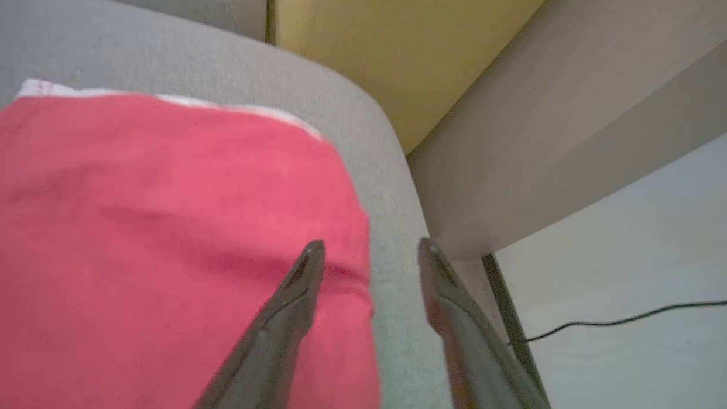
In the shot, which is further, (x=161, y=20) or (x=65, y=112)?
(x=161, y=20)

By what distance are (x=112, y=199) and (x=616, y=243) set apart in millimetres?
696

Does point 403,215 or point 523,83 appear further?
point 523,83

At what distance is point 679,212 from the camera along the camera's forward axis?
43.0 cm

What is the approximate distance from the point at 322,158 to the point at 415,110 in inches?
12.91

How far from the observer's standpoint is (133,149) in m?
0.173

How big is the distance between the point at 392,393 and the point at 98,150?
0.736ft

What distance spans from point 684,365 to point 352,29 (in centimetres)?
68.9

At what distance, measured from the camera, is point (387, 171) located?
0.293m

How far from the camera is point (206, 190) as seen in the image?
7.05 inches

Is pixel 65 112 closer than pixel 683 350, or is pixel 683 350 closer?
pixel 65 112

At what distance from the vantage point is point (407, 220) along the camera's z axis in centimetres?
26.6

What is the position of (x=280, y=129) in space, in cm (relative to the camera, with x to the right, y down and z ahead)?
(-6.2, -5.6, 22.0)

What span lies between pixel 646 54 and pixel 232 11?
1.637ft

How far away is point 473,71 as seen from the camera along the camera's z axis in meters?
0.454

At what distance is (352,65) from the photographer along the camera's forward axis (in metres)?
0.410

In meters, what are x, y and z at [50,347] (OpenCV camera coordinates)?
(-0.124, 0.056, 0.104)

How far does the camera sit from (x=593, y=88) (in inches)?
14.35

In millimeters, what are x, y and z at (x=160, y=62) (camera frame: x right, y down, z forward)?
(-160, -111, 230)

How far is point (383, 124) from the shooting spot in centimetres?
34.2

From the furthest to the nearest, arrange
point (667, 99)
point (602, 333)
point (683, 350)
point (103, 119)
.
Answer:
point (602, 333) > point (683, 350) > point (667, 99) > point (103, 119)

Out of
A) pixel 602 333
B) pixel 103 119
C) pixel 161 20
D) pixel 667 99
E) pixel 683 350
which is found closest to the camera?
pixel 103 119

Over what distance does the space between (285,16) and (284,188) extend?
0.344 metres
